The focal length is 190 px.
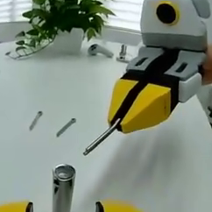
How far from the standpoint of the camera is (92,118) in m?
0.302

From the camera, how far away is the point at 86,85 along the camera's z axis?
453 millimetres

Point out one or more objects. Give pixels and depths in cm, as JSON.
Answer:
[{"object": "plant", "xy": [62, 8], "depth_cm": 70.0}]

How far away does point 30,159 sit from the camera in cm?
18.8

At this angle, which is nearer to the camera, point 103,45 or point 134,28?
point 103,45

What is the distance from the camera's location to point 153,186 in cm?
18.8

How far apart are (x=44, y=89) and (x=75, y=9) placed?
1.655 feet

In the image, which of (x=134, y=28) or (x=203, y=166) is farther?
(x=134, y=28)

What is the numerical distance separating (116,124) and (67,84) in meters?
0.328

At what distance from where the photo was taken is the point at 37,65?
57.8cm

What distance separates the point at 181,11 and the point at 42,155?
0.223m

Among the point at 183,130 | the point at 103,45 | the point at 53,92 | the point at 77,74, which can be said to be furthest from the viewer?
the point at 103,45

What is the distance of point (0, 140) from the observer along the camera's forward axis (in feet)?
0.671

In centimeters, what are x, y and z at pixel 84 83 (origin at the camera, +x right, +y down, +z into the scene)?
(-5.3, -5.6, 46.2)

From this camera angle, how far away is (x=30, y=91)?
0.365 m

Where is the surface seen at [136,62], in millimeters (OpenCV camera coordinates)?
(33, -45, 192)

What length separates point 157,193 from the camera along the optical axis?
17.9cm

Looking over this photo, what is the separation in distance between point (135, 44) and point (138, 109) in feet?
7.710
